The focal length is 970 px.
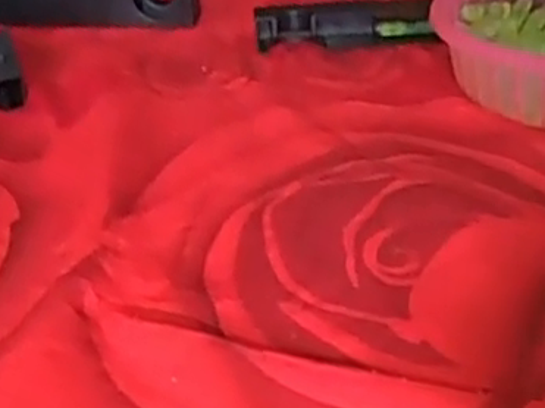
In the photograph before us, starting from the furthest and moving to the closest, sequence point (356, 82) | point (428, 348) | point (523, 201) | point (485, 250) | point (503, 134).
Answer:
point (356, 82), point (503, 134), point (523, 201), point (485, 250), point (428, 348)

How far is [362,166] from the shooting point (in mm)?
470

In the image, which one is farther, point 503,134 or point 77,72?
point 77,72

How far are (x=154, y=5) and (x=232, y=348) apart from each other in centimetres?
36.4

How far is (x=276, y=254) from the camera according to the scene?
0.410 meters

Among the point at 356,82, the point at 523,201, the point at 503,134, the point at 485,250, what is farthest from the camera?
the point at 356,82

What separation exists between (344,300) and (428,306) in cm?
3.3

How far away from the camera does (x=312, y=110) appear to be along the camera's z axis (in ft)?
1.745

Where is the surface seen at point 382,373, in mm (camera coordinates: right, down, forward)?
(38, 59, 337)

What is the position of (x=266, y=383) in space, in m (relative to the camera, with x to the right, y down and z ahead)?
(-0.002, 0.061, 0.333)

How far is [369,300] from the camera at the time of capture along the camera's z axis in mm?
378

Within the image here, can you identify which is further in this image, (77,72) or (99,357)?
(77,72)

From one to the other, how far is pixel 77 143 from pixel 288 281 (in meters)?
0.154

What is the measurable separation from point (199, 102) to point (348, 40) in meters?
0.126

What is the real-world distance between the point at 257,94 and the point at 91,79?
0.097 metres

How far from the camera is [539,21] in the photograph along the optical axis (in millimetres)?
568

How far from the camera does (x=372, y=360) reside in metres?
0.346

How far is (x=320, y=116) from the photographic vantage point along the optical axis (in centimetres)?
52.4

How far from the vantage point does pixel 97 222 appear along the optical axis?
41.7 centimetres

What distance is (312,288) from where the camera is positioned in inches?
15.18

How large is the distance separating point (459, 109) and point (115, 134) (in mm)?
180

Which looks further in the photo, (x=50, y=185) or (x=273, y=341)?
(x=50, y=185)

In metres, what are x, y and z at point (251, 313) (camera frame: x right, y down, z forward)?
(-0.008, 0.042, 0.375)
